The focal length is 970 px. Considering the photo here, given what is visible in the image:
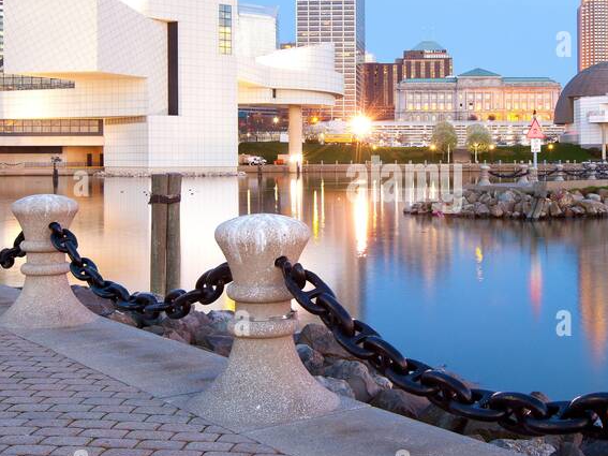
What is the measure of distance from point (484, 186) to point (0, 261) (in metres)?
31.1

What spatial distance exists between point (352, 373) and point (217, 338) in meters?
1.95

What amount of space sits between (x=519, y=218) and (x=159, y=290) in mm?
19173

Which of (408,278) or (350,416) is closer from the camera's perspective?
(350,416)

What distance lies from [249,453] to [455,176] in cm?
6013

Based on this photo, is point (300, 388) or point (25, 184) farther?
point (25, 184)

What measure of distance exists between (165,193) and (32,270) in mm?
4524

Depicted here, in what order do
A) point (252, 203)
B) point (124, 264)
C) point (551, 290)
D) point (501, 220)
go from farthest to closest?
point (252, 203) → point (501, 220) → point (124, 264) → point (551, 290)

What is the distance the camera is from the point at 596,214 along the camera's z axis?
99.9 ft

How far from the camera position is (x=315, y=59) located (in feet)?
261

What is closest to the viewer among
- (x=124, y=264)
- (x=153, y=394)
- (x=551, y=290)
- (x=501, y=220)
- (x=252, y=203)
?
(x=153, y=394)

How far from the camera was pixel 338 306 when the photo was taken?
458cm

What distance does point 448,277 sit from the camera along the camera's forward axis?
16947 mm

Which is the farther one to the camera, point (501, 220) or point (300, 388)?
point (501, 220)

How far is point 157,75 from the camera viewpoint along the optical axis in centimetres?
6873

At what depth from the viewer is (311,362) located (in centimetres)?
806

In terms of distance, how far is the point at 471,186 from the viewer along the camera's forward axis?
137 ft

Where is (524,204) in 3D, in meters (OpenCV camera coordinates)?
(7.07, -0.76, 30.63)

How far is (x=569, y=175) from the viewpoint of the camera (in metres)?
55.0

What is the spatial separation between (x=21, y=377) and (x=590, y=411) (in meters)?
3.83

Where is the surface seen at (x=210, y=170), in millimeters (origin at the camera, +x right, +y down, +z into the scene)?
(-6585, -4140, 70778)

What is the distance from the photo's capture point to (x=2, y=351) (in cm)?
697

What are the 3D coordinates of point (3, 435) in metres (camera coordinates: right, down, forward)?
(-1.40, 0.98, 4.75)
